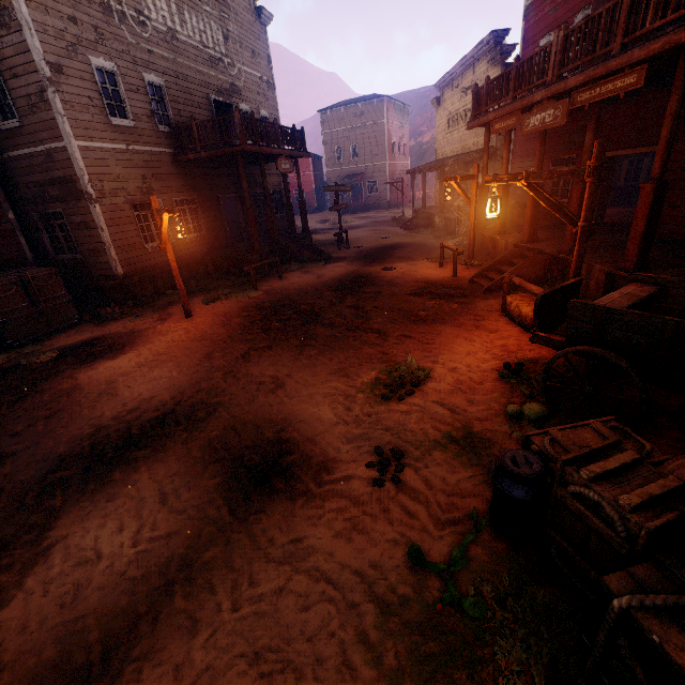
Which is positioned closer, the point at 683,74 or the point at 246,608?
the point at 246,608

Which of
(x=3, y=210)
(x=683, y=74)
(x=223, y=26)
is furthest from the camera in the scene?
(x=223, y=26)

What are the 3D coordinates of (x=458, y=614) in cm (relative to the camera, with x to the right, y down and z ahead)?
(92, 215, 271)

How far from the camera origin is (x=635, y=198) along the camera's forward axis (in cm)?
1702

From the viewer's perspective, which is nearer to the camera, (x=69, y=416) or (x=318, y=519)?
(x=318, y=519)

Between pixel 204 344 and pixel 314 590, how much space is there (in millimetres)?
6569

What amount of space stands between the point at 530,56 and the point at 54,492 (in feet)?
44.4

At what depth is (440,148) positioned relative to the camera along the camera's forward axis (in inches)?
984

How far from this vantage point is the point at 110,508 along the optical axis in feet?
13.1

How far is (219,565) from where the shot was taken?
327 centimetres

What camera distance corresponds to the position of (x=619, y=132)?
10.1 meters

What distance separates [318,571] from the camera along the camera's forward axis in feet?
10.3

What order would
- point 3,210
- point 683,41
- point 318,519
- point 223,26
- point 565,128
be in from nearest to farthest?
point 318,519
point 683,41
point 3,210
point 565,128
point 223,26

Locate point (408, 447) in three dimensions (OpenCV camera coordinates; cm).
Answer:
(85, 137, 445)

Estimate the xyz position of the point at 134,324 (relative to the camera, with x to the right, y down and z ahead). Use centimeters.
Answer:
(-622, -53, 1023)

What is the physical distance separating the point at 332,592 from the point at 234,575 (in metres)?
0.93

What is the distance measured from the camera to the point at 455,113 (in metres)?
21.7

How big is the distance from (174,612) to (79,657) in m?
0.70

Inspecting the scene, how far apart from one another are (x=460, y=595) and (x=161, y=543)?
2.94 metres

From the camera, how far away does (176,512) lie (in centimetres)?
389

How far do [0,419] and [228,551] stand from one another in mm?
5665

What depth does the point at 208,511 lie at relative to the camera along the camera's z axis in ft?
12.6

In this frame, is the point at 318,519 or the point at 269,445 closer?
the point at 318,519
